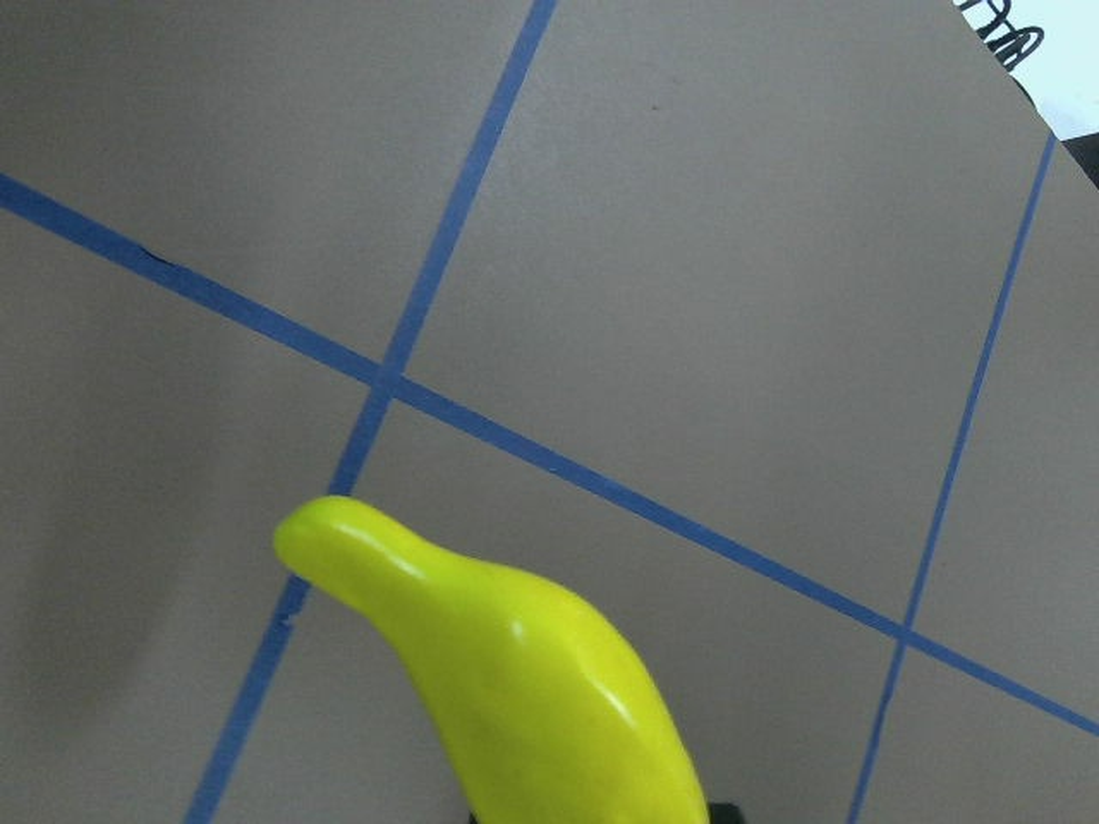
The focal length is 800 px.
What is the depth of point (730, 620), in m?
0.448
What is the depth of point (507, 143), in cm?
36.0
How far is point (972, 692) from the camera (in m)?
0.578
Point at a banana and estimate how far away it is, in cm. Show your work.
Location: (546, 711)
Edges: (433, 718), (585, 603)
Span in the image = √((585 - 433)² + (718 - 603)²) = 191 px
Physical span ≈ 4.2 cm
Depth = focal length · physical span / span in the image = 800 · 4.2 / 191 = 17.6 cm
